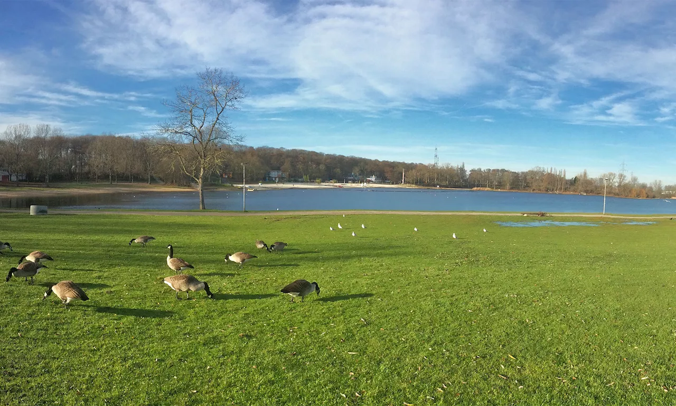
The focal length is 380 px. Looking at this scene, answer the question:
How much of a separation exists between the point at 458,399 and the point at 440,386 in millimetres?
322

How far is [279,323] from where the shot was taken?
7129mm

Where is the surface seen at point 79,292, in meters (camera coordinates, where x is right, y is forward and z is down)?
(-5.04, 7.36, 1.75)

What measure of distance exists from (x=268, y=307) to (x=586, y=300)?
766 centimetres

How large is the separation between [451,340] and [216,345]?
12.9 ft

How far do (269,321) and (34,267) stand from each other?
20.4 ft

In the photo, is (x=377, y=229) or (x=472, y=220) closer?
(x=377, y=229)

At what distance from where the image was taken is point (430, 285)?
1036cm

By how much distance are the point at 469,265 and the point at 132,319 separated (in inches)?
420

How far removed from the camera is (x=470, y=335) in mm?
6770

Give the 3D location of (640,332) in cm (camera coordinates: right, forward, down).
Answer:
(569, 711, 244)

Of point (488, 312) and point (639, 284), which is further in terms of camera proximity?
point (639, 284)

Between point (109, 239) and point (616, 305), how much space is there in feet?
61.1

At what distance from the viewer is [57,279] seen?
952 centimetres

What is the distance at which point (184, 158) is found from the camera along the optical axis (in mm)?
41281

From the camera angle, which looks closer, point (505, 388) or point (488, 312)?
point (505, 388)

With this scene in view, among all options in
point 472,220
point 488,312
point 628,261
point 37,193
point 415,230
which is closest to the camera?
point 488,312

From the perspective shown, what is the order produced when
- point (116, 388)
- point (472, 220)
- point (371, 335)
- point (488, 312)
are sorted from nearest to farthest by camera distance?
point (116, 388)
point (371, 335)
point (488, 312)
point (472, 220)

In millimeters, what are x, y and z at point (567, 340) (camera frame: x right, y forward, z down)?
(4067, 6691, 2429)

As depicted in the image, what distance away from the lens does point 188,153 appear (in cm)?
5331

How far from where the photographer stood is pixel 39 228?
19.7 metres

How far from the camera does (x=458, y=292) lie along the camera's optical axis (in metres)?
9.68

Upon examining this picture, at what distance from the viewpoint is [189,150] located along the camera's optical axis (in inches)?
2057
